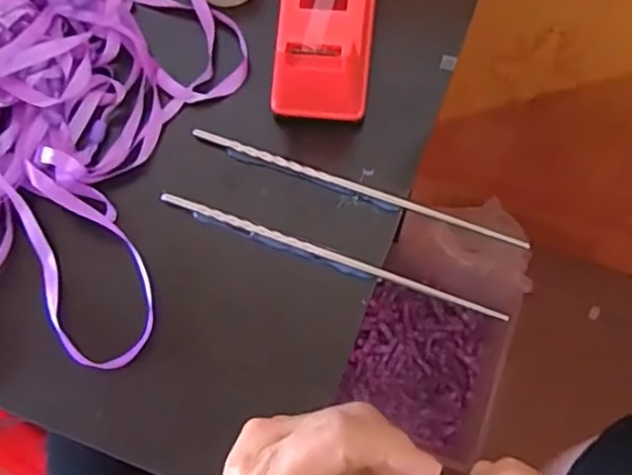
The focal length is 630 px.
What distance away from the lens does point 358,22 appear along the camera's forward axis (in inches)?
15.31

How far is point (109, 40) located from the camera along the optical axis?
17.22 inches

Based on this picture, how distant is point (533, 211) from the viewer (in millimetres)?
1032

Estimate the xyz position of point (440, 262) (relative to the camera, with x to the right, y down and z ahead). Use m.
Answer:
(0.214, 0.044, 1.073)

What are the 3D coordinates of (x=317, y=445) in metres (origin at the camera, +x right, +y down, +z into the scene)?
(0.001, 0.079, 0.237)

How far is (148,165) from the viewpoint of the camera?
0.427 metres

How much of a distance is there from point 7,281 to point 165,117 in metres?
0.146

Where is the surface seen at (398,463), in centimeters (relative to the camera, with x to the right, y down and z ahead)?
(3.2, 8.7, 24.0)

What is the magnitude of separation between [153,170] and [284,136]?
0.300 feet

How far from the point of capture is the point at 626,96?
74.0 cm

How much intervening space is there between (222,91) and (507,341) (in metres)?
0.704

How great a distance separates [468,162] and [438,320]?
0.282m

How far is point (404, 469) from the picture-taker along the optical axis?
0.240 meters

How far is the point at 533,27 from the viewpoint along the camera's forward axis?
0.674 m

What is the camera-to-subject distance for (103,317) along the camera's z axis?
0.405 meters

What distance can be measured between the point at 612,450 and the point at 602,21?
424 millimetres

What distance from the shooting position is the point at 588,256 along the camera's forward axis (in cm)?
109.0

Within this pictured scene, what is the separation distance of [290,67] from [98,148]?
5.68 inches
